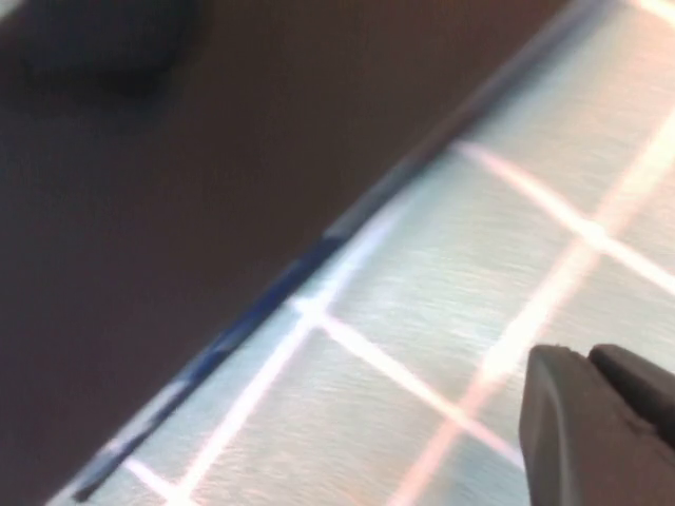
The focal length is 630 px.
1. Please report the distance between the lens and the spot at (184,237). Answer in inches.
5in.
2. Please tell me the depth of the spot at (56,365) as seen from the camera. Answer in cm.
14cm.
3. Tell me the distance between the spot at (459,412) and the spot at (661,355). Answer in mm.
44mm.
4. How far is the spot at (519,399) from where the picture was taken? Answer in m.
0.14m.
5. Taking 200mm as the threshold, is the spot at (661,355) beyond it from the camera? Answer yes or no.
No.
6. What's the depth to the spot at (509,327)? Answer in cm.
14cm.
